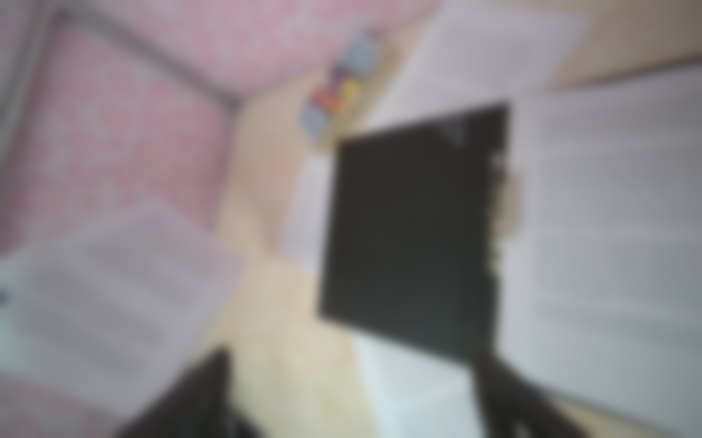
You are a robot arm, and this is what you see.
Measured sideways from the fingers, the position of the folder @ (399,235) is 79 mm right.
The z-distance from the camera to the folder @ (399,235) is 366 mm.
